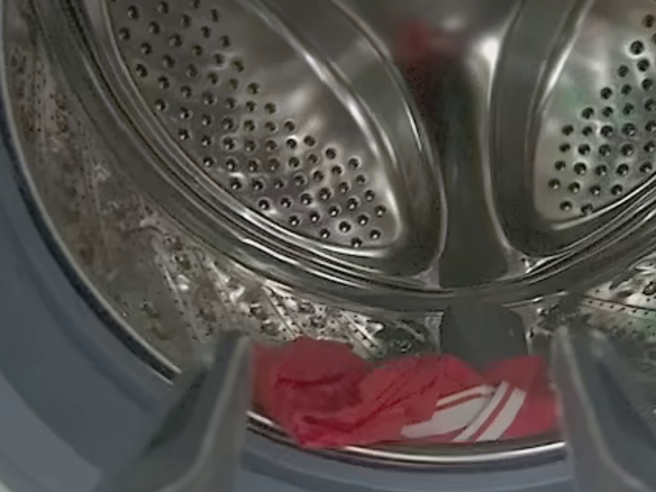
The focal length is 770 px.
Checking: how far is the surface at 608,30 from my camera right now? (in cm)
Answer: 53.8 cm
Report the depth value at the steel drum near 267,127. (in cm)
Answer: 61.1 cm
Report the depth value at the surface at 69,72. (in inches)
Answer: 22.7 in
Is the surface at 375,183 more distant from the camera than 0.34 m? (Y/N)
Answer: Y
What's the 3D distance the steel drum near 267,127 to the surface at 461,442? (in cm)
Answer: 32.9 cm
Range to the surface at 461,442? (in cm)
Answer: 36.3 cm
